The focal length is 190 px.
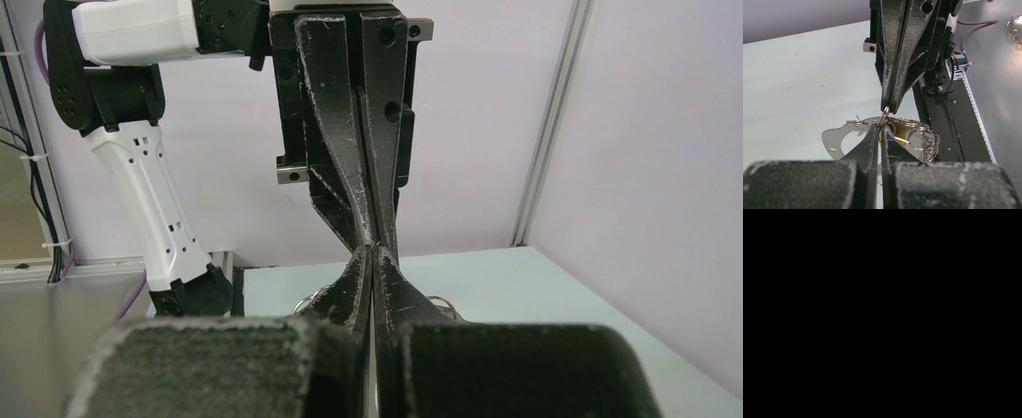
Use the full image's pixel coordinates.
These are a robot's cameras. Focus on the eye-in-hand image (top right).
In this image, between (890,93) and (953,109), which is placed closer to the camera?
(890,93)

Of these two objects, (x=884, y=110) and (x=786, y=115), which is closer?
(x=884, y=110)

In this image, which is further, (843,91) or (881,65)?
(843,91)

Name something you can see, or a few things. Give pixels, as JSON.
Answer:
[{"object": "keyring", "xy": [855, 122]}, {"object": "loose small rings", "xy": [923, 141]}]

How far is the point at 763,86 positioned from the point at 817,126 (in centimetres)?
26.0

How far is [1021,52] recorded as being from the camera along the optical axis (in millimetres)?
548

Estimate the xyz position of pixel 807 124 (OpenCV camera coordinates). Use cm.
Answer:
(-21.5, 5.7, 53.8)

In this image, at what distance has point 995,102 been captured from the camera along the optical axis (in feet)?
1.612

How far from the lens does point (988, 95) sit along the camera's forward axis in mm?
502

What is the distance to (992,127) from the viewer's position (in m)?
0.463

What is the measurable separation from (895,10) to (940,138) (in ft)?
1.269

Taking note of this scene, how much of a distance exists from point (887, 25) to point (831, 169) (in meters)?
0.128

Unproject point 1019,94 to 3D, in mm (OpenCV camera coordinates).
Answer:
(362, -27, 493)

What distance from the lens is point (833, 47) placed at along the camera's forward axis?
25.98 inches

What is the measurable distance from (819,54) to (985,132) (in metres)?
0.564

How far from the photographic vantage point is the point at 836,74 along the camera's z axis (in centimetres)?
60.5

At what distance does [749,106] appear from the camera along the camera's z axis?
0.594 meters

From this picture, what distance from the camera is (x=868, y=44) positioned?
0.648 ft
